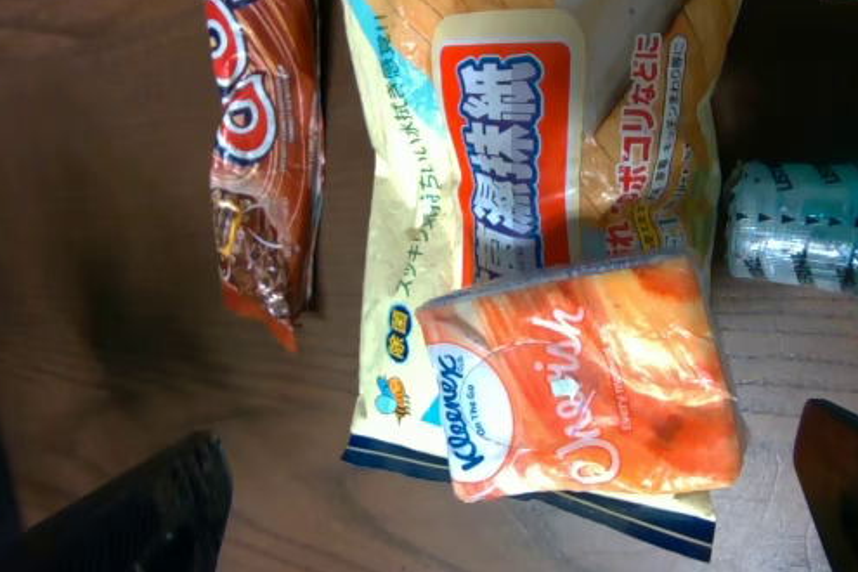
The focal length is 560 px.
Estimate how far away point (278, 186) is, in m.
0.215
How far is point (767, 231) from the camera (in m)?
0.138
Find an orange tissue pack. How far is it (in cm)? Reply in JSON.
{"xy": [578, 375], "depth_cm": 13.2}
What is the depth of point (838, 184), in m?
0.136
